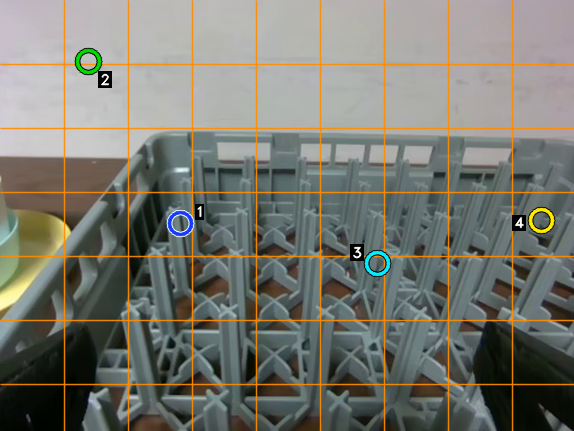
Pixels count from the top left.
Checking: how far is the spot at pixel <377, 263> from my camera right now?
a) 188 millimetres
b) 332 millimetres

b

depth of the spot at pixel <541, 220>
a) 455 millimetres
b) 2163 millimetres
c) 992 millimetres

a

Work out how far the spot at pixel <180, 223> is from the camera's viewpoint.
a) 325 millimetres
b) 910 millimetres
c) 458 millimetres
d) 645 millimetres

a

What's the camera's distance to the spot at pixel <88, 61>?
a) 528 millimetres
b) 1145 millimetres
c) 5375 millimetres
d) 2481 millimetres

a

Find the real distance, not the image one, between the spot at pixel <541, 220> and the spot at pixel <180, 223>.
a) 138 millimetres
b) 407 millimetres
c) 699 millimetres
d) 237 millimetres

b

